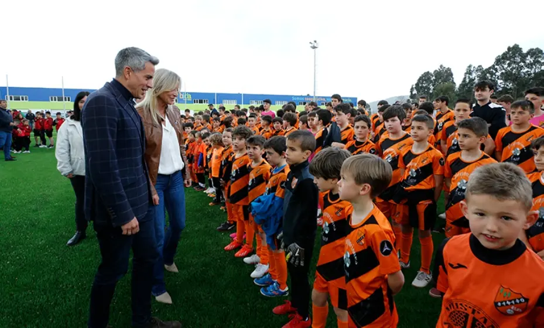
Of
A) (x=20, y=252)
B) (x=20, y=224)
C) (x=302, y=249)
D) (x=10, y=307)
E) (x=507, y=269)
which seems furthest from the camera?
(x=20, y=224)

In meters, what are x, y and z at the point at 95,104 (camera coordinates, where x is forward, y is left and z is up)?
(2.02, 1.12, 0.38)

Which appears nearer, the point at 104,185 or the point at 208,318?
the point at 104,185

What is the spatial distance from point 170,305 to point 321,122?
13.0ft

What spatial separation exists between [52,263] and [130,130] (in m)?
2.81

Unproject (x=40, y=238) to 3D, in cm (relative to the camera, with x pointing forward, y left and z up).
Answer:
(467, 340, -109)

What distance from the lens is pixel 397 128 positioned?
4082 mm

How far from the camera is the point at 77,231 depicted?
4.56 meters

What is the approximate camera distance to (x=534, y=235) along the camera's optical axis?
2322 mm

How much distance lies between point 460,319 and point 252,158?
9.19 feet

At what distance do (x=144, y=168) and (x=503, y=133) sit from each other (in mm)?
4361

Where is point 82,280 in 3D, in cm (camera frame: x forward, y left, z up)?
(349, 208, -128)

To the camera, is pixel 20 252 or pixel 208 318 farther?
pixel 20 252

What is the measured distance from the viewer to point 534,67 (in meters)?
32.5

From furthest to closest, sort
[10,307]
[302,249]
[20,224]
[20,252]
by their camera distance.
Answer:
[20,224] → [20,252] → [10,307] → [302,249]

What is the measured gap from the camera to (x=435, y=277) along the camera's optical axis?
1.60 meters

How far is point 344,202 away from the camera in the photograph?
7.30 ft

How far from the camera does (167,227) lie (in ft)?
16.8

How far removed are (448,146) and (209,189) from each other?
513 cm

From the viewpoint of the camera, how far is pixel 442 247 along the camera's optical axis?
1.56m

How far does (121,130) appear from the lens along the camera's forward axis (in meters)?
2.16

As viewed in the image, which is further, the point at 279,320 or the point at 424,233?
the point at 424,233

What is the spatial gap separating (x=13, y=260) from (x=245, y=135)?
3293 millimetres
